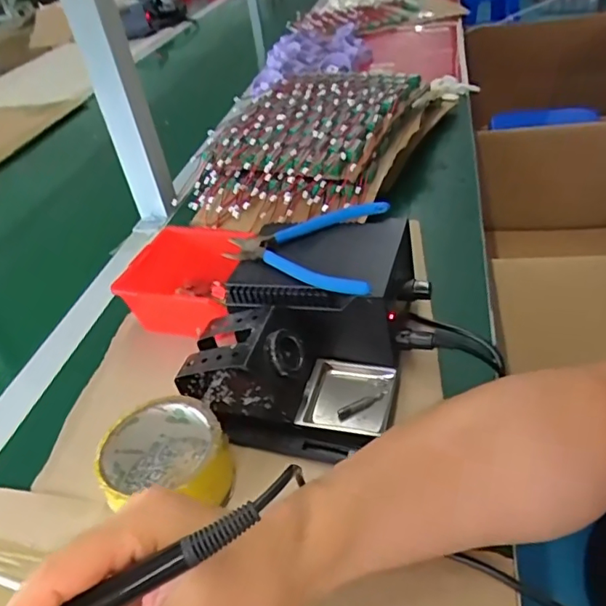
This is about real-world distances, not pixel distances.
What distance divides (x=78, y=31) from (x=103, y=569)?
0.557 metres

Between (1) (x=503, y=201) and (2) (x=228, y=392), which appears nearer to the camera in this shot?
(2) (x=228, y=392)

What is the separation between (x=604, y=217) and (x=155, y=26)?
1417 millimetres

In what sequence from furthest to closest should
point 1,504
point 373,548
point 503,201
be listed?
point 503,201, point 1,504, point 373,548

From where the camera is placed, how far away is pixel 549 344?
29.76 inches

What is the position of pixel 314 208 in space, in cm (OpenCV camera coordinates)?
(1.4, -11.1, 63.1)

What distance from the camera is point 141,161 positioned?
0.667m

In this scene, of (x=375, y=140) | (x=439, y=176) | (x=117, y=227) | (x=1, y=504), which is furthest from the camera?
(x=117, y=227)

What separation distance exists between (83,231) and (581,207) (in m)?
1.138

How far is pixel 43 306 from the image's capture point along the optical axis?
1020 mm

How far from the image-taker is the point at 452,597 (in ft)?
1.024

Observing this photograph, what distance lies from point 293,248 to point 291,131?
0.888ft

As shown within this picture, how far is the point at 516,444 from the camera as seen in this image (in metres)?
0.313

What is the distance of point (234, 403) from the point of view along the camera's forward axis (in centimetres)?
44.6

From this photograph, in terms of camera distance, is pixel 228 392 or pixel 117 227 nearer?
pixel 228 392

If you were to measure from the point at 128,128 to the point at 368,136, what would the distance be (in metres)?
0.287

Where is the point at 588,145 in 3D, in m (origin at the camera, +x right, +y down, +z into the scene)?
(0.576, -0.318, 1.077)

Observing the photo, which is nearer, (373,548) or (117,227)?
(373,548)

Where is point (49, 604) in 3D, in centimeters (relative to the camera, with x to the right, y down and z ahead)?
(-9.9, 11.8, 20.8)

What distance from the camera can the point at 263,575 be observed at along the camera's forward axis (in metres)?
0.242

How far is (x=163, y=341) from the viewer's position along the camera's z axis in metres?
0.521

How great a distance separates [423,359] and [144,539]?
0.280 metres

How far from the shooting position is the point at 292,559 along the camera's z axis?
25.6cm
